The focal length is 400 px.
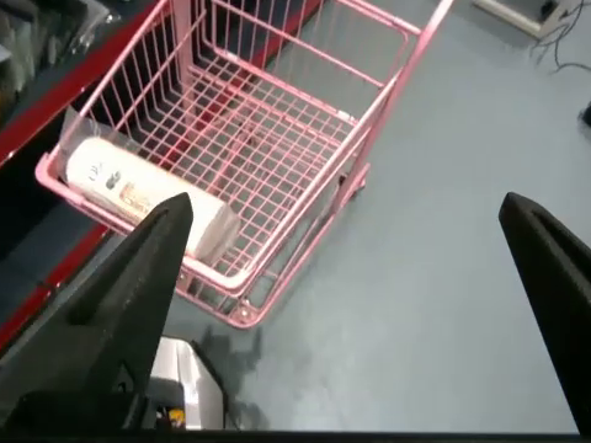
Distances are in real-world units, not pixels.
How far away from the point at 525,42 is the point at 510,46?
0.068 m

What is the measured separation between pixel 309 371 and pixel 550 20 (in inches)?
60.54

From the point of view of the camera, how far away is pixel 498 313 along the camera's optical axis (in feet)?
3.895

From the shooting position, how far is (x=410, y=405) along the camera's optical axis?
3.540 feet

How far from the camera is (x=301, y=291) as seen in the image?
1.145 metres

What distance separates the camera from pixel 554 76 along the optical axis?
1.480 meters

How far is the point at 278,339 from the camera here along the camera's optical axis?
110.0cm

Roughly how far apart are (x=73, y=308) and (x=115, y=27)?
37.51 inches

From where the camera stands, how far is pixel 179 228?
0.115 m

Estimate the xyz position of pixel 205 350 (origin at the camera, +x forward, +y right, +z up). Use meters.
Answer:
(1.068, -0.240, -0.340)

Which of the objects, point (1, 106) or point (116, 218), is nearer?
point (116, 218)

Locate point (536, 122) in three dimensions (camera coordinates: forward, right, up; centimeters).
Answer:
(140.9, 85.2, 35.1)

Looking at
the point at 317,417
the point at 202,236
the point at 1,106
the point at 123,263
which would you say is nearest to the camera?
the point at 123,263

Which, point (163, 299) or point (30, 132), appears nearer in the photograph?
point (163, 299)

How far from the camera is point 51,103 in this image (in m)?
0.822

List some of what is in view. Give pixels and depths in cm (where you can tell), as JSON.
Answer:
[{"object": "cart", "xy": [288, 135]}, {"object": "white pack", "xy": [148, 196], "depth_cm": 48.1}]

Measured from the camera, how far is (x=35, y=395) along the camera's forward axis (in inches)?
2.56

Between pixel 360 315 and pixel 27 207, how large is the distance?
927mm
